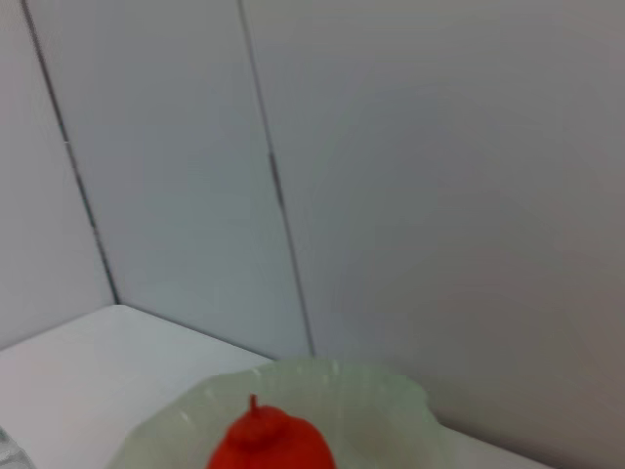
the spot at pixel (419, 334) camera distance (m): 0.45
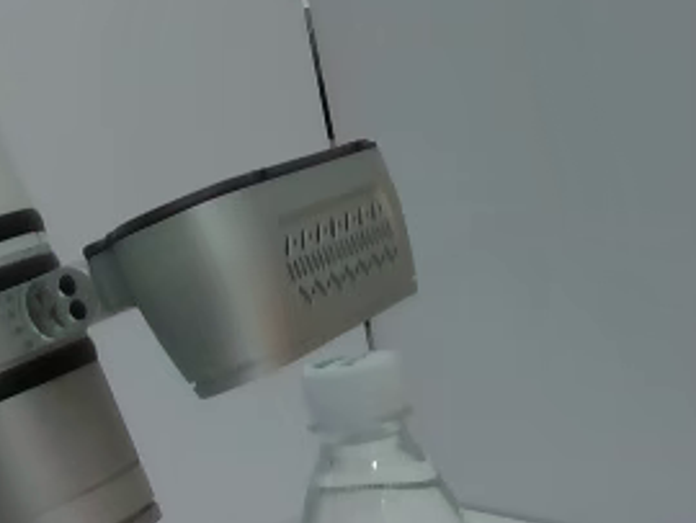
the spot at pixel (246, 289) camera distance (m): 0.40
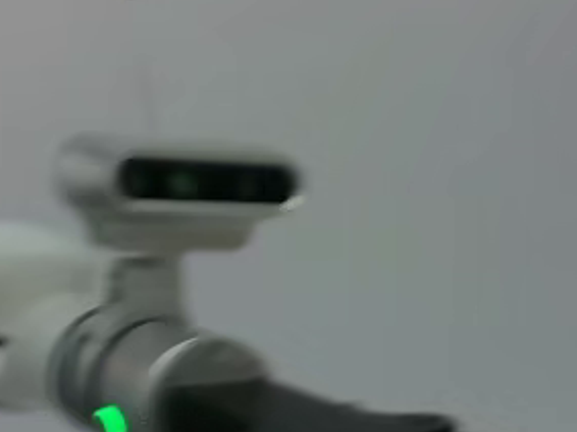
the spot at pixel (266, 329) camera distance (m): 0.89
